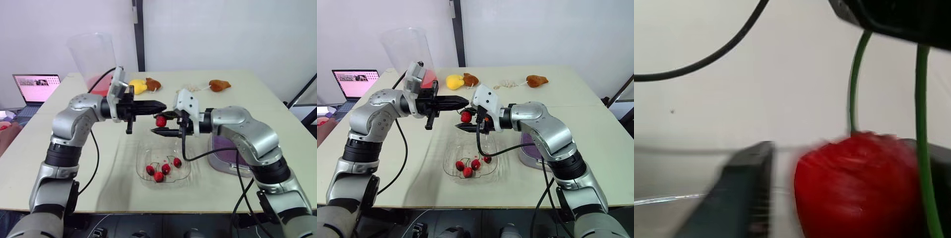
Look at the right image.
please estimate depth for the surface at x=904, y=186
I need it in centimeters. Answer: 6.9
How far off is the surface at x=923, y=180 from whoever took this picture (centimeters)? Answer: 6.8
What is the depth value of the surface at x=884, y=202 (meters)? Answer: 0.068
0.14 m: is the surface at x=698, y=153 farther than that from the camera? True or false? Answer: true
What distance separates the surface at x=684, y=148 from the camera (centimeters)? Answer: 29.3
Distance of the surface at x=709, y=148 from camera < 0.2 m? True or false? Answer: false
